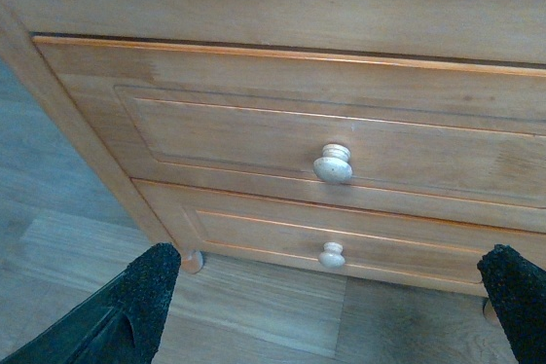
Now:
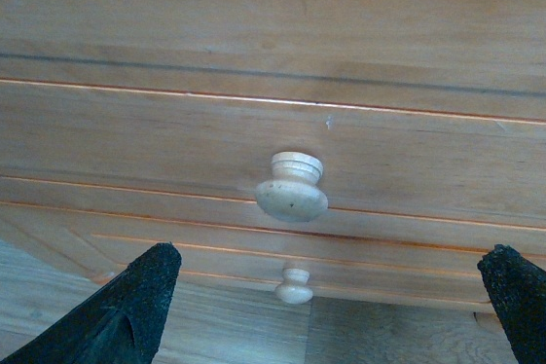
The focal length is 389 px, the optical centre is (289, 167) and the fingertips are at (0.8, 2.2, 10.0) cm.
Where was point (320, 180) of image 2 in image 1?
[348, 161]
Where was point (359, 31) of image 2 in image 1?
[364, 84]
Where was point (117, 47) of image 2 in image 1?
[255, 89]
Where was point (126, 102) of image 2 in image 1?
[251, 115]
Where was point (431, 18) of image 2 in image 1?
[393, 79]
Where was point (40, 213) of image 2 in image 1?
[169, 191]
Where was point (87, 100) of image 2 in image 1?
[232, 114]
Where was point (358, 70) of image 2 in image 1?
[365, 101]
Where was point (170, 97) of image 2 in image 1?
[274, 113]
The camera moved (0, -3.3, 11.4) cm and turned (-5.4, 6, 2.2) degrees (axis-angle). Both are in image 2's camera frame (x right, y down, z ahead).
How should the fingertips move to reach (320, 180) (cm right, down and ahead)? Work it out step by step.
In image 1: (348, 161)
Lens distortion: small
With the camera's turn undone = (348, 161) rotated by (5.4, -6, -2.2) degrees = (306, 123)
Parallax in y = 123 - 180 = -57 px
Pixels from centre = 123 - 167 = -44 px
Depth = (focal length × move down - pixels from centre × move ahead) / parallax = (389 × (-3.3) - (-44) × 11.4) / (-57) = (-1283.7 - (-501.6)) / (-57) = -782.1 / (-57) = 13.7 cm
Right of the camera = (x - centre x) × depth / focal length = (320 - 289) × 13.7 / 389 = 1.1 cm
Down from the camera = (y - centre y) × depth / focal length = (180 - 167) × 13.7 / 389 = 0.5 cm
Offset = (right, down, depth) - fingertips = (1.1, 0.5, 13.7) - (0.8, 2.2, 10.0) = (0.3, -1.7, 3.7) cm
Between the fingers? no
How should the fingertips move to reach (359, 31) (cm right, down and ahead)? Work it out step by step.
In image 1: (364, 84)
Lens distortion: small
With the camera's turn undone = (364, 84) rotated by (5.4, -6, -2.2) degrees = (320, 44)
Parallax in x = 320 - 359 = -39 px
Pixels from centre = 320 - 289 = 31 px
Depth = (focal length × move right - pixels from centre × move ahead) / parallax = (389 × 0 - 31 × 11.4) / (-39) = (0 - 353.4) / (-39) = -353.4 / (-39) = 9.1 cm
Right of the camera = (x - centre x) × depth / focal length = (359 - 289) × 9.1 / 389 = 1.6 cm
Down from the camera = (y - centre y) × depth / focal length = (31 - 167) × 9.1 / 389 = -3.2 cm
Offset = (right, down, depth) - fingertips = (1.6, -3.2, 9.1) - (0.8, 2.2, 10.0) = (0.8, -5.4, -0.9) cm
Between the fingers? no
